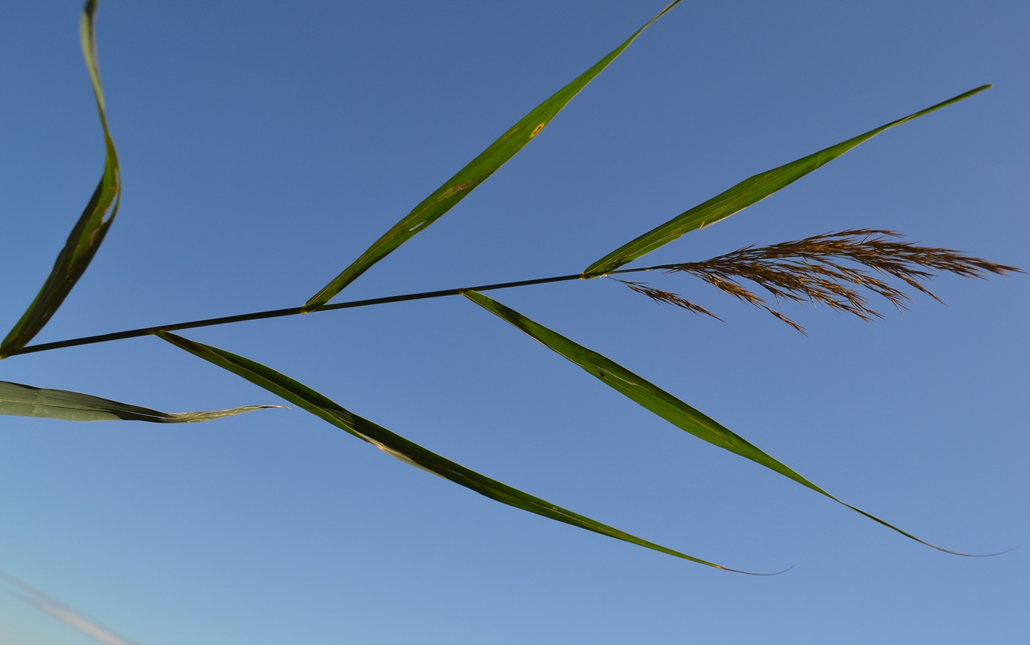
Measured from the camera, the leaf with bent tip at x=401, y=443 is 44.1 cm away.
